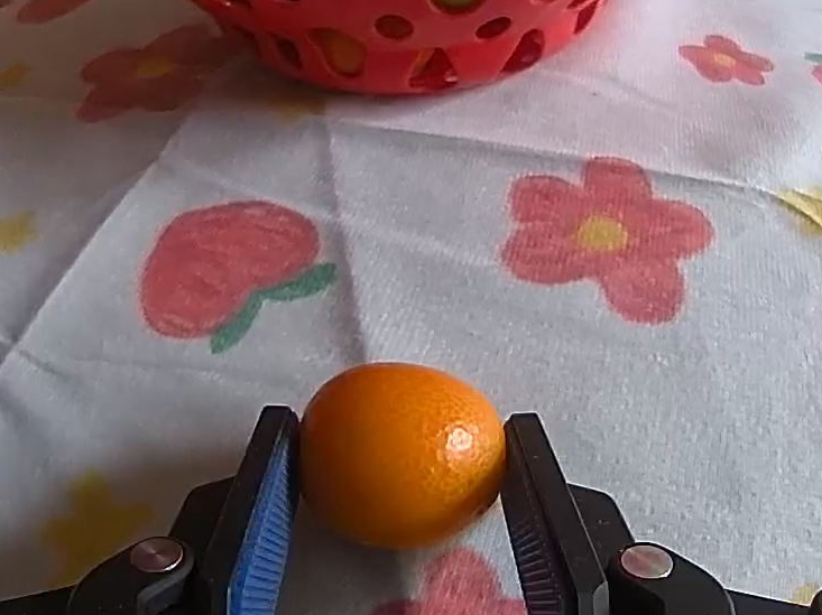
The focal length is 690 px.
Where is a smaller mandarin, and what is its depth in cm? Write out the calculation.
Position in the image: (404, 454)
Edge pixels: (301, 457), (505, 457)
Size in the image = 505 - 301 = 204 px
Physical size ~ 3.3 cm
Distance from the camera = focal length * physical size / size in the image = 690 * 3.3 / 204 = 11.2 cm
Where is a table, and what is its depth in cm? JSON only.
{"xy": [62, 188], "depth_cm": 20.3}
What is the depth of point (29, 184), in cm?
20.6
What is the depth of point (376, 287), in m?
0.166
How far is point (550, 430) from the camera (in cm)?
13.5
